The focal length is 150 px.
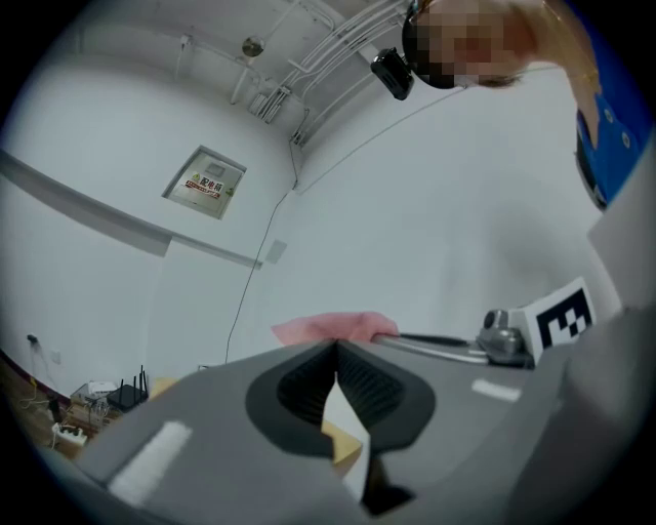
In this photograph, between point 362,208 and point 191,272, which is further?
point 191,272

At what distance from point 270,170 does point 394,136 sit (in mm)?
1123

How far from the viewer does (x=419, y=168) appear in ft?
1.714

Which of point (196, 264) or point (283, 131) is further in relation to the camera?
point (283, 131)

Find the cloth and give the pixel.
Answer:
[333,328]

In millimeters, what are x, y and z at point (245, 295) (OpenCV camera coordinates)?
(-613, 242, 1030)

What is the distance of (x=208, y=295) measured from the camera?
0.860 m

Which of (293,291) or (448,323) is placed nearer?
(448,323)

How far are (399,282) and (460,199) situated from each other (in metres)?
0.336

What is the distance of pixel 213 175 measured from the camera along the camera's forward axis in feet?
3.169

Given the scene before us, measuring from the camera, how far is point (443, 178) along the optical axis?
0.441 meters

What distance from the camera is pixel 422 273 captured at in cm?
41.7

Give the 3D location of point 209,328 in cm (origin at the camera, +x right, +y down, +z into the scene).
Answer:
(-79.0, 43.5, 82.1)

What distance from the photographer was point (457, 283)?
0.338 m

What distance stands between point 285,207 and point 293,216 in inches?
4.38

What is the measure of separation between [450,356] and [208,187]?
4.835ft

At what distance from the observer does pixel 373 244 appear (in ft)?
1.911

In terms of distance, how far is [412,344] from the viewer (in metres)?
0.110
